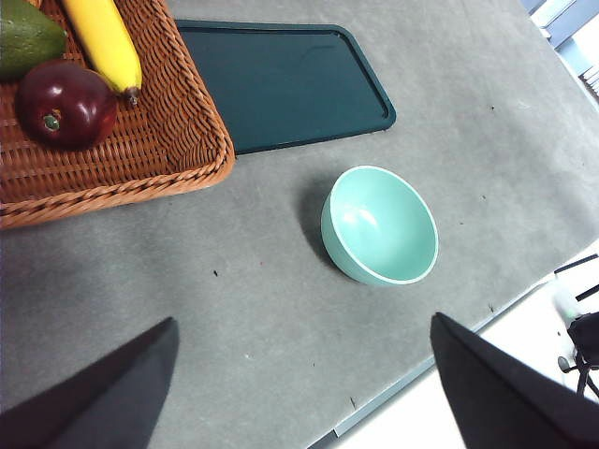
- If the gripper's shell got scuffed by the banana, which side, left or right in the camera's view, would the scuff least likely be on?
(A) left
(B) right
- (B) right
- Which of the plum or the green fruit at (28, 36) would a wiper moving downward from the image's top border reach sooner?
(A) the plum
(B) the green fruit
- (B) the green fruit
- If the picture were flipped upside down, would the plum be below the green fruit at (28, 36)?
(A) no
(B) yes
- (A) no
- Which side of the frame, right or left, is free of the green fruit at (28, 36)?
(A) left
(B) right
- (B) right
- To drag the wicker basket at (179, 140) toward the centre of the photo, which way should it be pulled, right or left?
(A) left
(B) right
- (B) right
